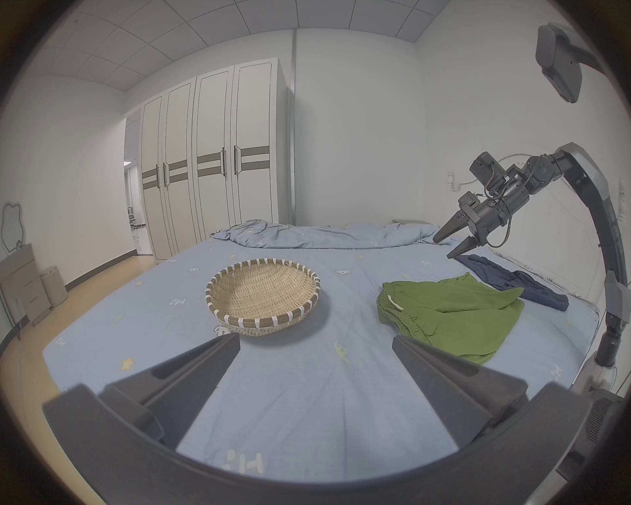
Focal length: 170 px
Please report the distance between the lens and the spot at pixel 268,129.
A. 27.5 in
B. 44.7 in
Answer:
B
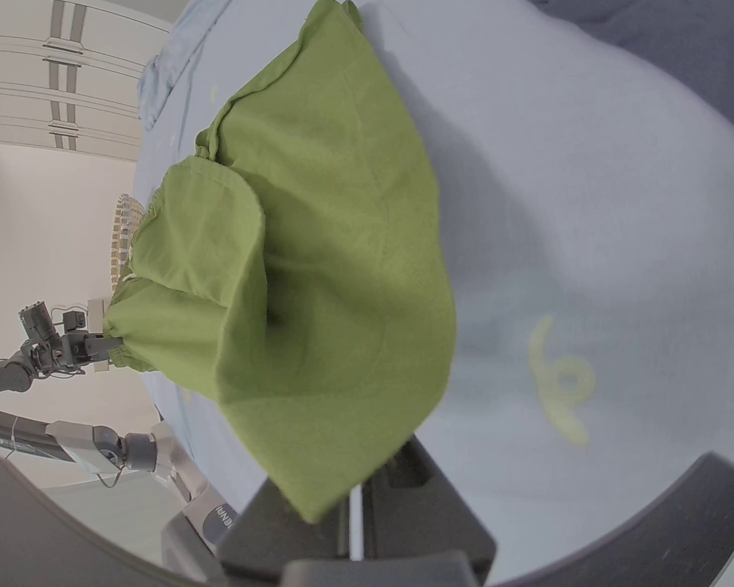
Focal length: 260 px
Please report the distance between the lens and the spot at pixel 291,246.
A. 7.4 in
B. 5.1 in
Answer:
B
